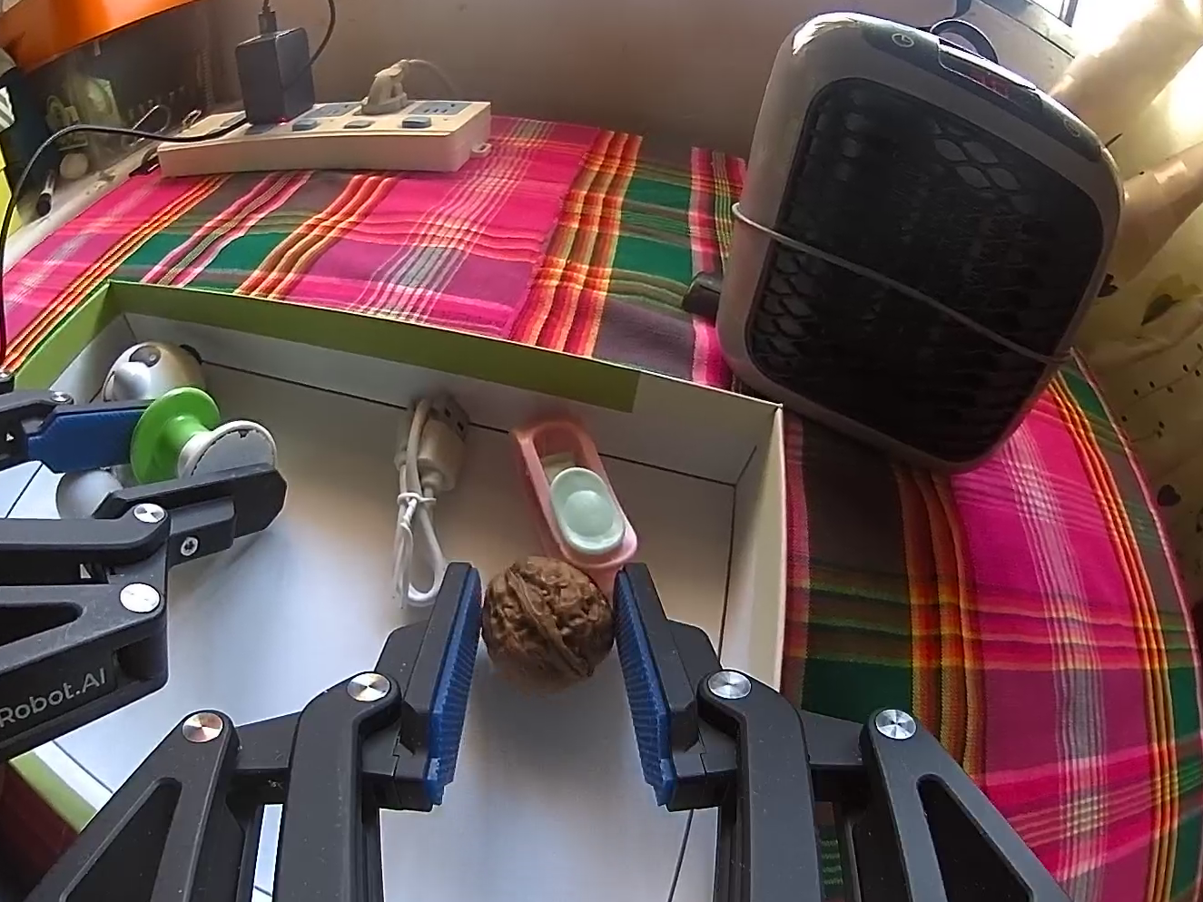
In the picture, would the box at (547, 873) be moved right or left to get to the grey heater?
(a) right (b) left
a
Check this for me: is the walnut wider than 1 cm?
(a) Yes (b) No
a
To get the walnut onto the grey heater, is the required image direction down or up?
(a) up (b) down
a
To land on the box at (547, 873), should the walnut move up or down on screen?
(a) down (b) up
a
